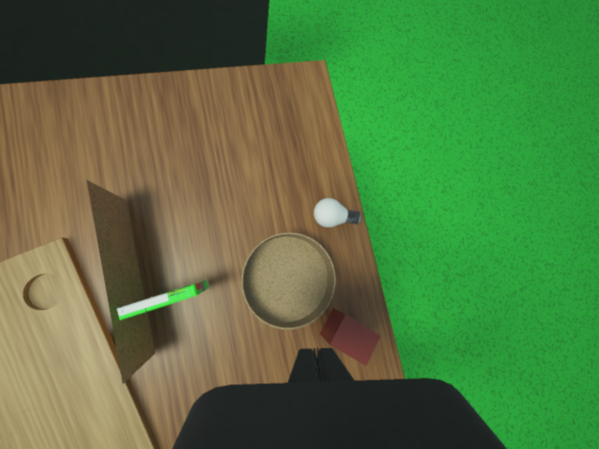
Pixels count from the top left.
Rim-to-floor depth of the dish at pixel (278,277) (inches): 0.8 inches
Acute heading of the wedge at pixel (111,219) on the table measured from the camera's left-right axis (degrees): 76°
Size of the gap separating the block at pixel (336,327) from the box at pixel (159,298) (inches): 4.5 inches
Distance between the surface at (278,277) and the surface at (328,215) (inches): 3.0 inches
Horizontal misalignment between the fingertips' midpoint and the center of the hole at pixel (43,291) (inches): 7.8 inches
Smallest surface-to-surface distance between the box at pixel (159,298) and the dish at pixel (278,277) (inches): 1.2 inches
